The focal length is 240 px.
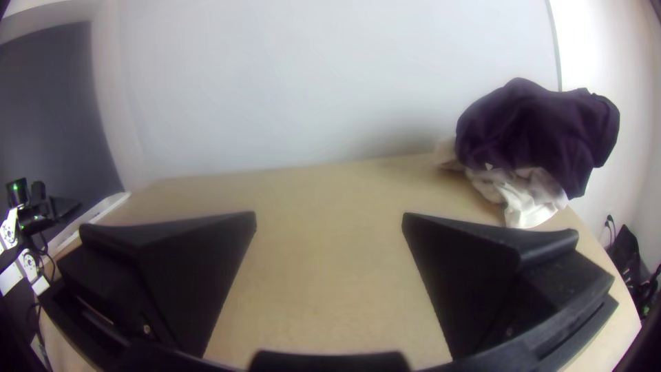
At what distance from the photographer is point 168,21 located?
0.692 metres

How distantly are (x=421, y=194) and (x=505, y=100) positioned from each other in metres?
0.204

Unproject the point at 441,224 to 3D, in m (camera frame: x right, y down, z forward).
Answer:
(0.039, 0.023, 0.075)

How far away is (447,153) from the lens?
402 mm

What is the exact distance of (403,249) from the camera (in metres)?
0.268

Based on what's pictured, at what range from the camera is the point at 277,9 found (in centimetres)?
60.0

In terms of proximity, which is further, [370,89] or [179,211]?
[370,89]

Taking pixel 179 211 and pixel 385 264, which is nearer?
pixel 385 264

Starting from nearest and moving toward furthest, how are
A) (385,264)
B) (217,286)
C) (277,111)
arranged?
(217,286) → (385,264) → (277,111)

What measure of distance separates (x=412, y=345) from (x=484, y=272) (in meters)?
0.162

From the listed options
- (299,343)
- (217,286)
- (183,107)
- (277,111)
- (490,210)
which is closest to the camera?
(217,286)

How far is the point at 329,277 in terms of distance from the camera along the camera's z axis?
251 millimetres

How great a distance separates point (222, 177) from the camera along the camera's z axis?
2.261 ft

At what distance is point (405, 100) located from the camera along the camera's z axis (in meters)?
0.619

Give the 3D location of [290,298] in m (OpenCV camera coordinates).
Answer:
(-0.046, 0.157, 0.227)

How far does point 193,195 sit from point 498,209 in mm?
704

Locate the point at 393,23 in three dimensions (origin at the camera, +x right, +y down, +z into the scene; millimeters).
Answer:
(167, -360, 547)

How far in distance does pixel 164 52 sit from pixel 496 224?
118.9cm

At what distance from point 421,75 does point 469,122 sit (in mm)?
357

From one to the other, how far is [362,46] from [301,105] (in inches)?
9.86

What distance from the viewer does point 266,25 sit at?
0.626m

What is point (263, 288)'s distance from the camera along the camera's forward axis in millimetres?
246

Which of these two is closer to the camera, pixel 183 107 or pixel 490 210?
pixel 490 210
